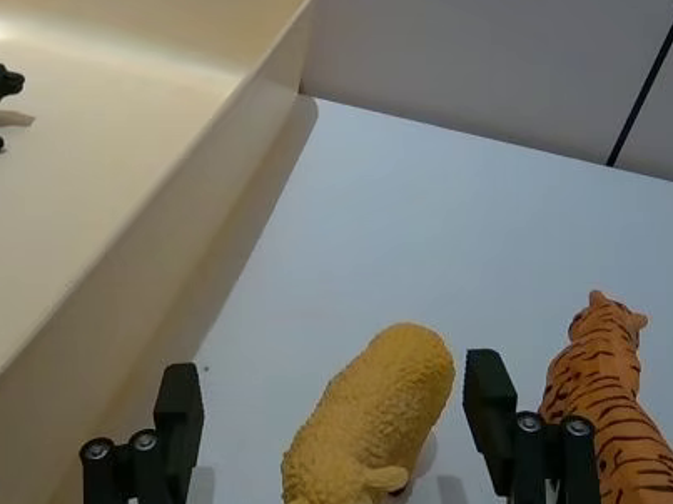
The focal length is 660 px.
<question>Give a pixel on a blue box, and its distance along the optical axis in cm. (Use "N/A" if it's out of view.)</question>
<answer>N/A</answer>
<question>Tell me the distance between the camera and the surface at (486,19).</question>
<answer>37.6 cm.</answer>
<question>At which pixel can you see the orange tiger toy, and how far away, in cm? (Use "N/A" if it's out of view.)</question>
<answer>(628,458), 17.1 cm</answer>
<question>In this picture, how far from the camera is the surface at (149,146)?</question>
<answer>34.0 cm.</answer>
